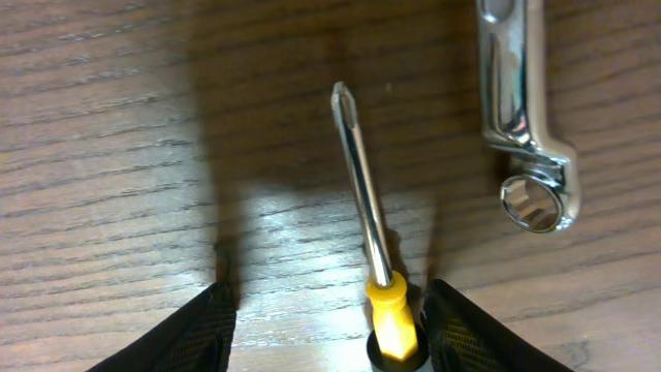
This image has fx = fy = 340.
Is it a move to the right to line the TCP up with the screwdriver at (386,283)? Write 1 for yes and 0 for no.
1
